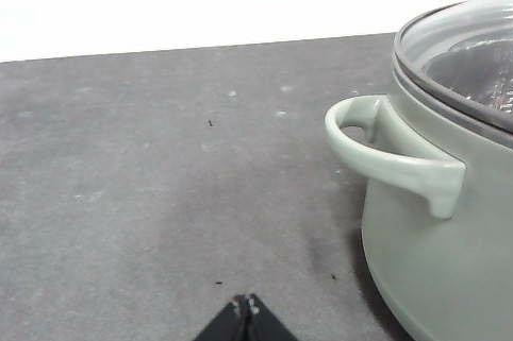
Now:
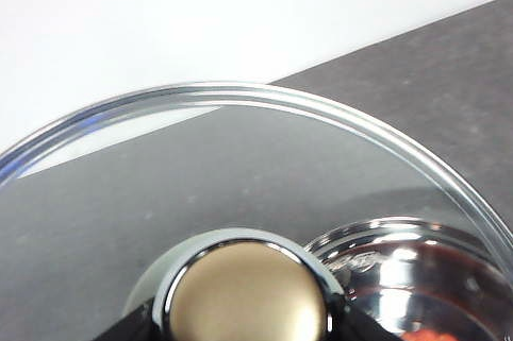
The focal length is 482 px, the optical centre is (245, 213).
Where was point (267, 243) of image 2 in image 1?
moved
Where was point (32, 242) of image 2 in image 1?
[89, 92]
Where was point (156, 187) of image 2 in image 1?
[244, 74]
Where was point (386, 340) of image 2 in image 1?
on the gripper
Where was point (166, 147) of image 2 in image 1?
[263, 52]
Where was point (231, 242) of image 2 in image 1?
moved
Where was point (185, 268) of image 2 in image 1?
moved
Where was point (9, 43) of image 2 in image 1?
out of view
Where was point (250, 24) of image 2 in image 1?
out of view
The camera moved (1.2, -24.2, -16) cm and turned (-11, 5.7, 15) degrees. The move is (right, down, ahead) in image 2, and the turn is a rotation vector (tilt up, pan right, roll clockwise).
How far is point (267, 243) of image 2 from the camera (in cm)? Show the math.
Match in image 1: it moved, so can't triangulate
Estimated depth ~ 11.8 cm
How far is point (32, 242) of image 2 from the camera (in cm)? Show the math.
Match in image 1: (89, 92)
Lens distortion: small
Corrected for the turn = (89, 92) rotated by (11, -5.7, -15) degrees = (-20, 38)
Shift in y = 38 - 242 = -204 px
Pixels from centre = 38 - 213 = -175 px
Depth = (focal length * move down - pixels from centre * move ahead) / shift = (482 * (-24.2) - (-175) * (-16)) / (-204) = (-11664.4 - 2800) / (-204) = -14464.4 / (-204) = 70.9 cm
